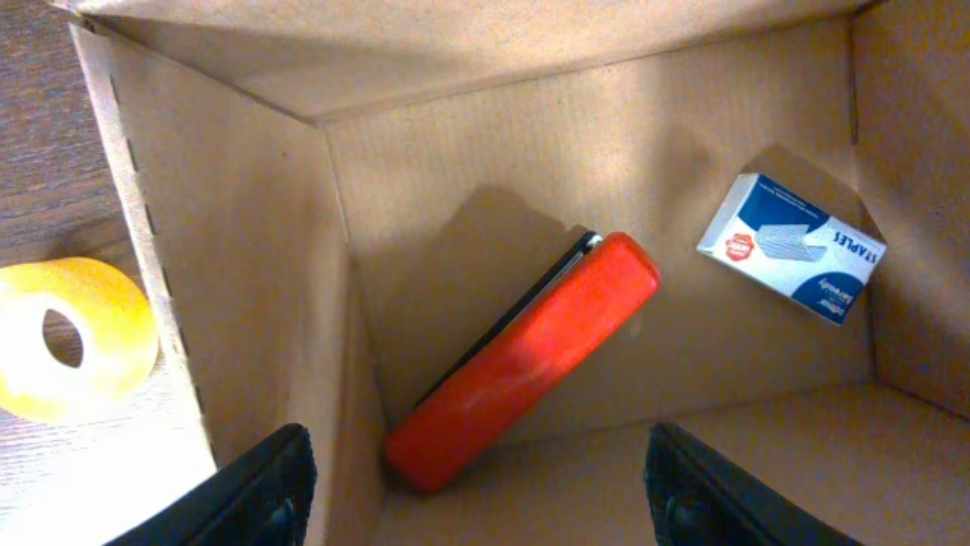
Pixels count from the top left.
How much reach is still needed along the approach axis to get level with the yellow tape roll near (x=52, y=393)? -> 0.062 metres.
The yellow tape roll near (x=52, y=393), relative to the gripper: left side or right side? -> Left.
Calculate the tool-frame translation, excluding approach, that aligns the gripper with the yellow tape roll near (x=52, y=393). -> Left by 0.149 metres, then down by 0.039 metres.
